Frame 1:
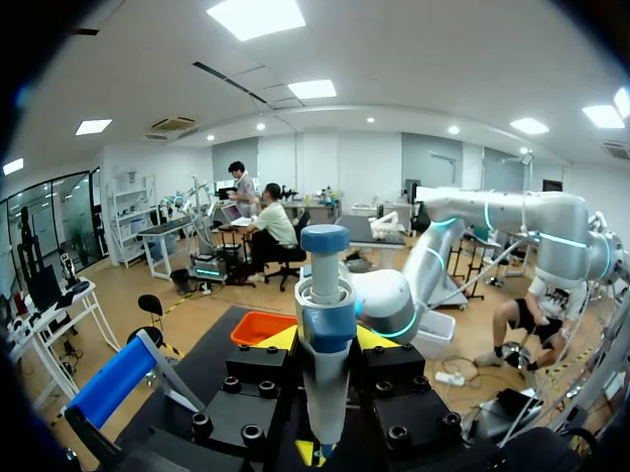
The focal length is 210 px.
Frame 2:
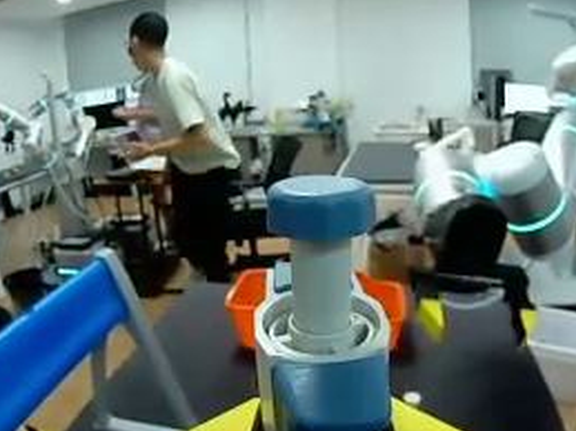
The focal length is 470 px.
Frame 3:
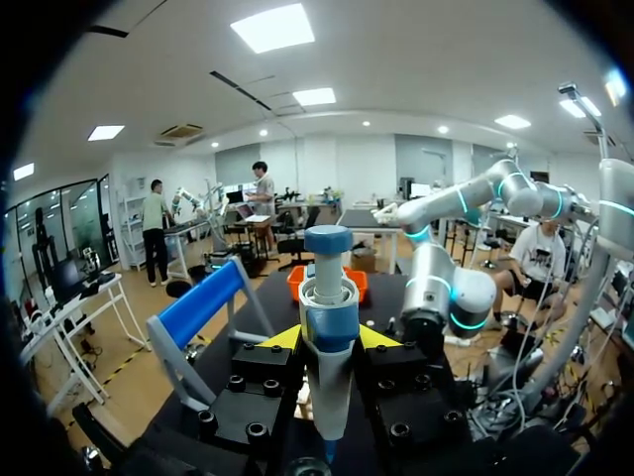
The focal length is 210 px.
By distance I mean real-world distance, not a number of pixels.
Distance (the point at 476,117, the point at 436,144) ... 2.07 m
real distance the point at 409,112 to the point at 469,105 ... 1.22 m
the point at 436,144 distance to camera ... 4.74 m
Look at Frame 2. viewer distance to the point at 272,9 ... 5.15 m
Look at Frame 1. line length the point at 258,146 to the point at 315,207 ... 2.86 m
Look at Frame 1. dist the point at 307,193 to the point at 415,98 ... 3.39 m
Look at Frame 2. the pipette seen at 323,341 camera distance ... 0.08 m
